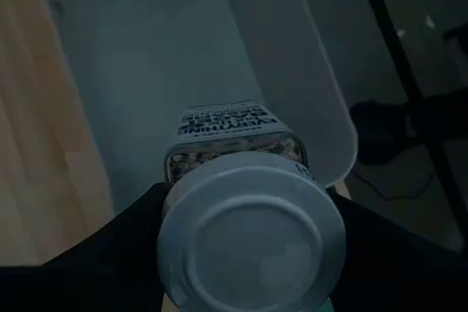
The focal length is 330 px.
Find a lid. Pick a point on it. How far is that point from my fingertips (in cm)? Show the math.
Where the fingertips would meet: at (246, 198), depth ≈ 10.9 cm
Lid: at (251, 240), depth ≈ 7.3 cm
Ahead = object depth - fingertip depth = 7.3 - 10.9 = -3.6 cm
Right of the fingertips ≈ -0.2 cm
Down from the fingertips ≈ 0.3 cm
Total distance = sqrt(ahead^2 + right^2 + down^2) = sqrt((-3.6)^2 + (-0.2)^2 + 0.3^2) = 3.6 cm
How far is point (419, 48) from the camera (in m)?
1.41
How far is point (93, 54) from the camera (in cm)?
23.7
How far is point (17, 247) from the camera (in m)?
0.21
